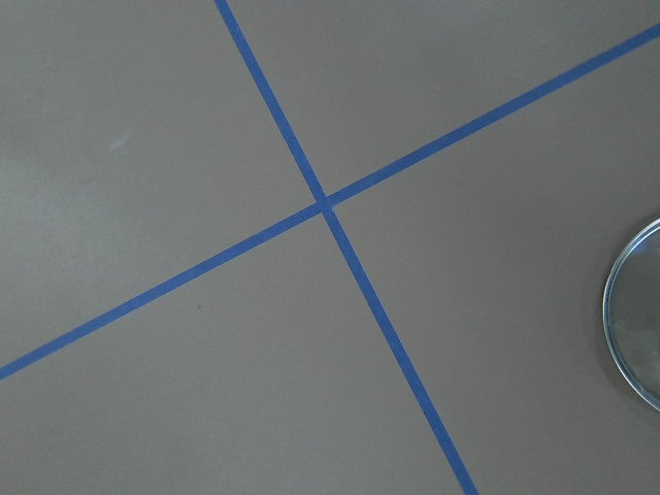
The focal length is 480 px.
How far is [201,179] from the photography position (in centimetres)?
44.2

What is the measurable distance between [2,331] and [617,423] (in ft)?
1.810

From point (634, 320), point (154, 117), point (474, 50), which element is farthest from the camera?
point (154, 117)

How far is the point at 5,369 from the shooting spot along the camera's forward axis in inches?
17.76

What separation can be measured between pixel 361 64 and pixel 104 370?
365mm

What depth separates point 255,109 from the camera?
0.441 metres

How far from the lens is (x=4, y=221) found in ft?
1.518

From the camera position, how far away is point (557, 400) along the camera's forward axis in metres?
0.392

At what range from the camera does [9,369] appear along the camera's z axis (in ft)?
1.478

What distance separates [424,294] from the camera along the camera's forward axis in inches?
16.17

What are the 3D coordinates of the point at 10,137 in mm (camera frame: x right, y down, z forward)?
(-314, -110, 469)

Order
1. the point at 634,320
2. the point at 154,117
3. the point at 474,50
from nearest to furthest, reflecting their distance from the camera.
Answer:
the point at 634,320 < the point at 474,50 < the point at 154,117

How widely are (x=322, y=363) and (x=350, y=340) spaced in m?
0.031

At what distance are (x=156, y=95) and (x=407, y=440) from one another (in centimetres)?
38.8

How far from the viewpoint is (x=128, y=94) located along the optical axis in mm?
457

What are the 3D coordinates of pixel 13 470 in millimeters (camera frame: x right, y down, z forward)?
(-294, 206, 442)

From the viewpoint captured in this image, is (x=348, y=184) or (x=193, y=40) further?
(x=193, y=40)

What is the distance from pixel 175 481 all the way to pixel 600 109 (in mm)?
489

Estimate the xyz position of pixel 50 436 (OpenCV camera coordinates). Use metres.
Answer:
(-0.259, 0.173, 0.441)

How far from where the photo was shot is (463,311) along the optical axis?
1.332ft

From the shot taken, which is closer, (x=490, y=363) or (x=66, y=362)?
(x=490, y=363)

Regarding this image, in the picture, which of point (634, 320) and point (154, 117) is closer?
point (634, 320)

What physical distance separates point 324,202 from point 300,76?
0.119 m
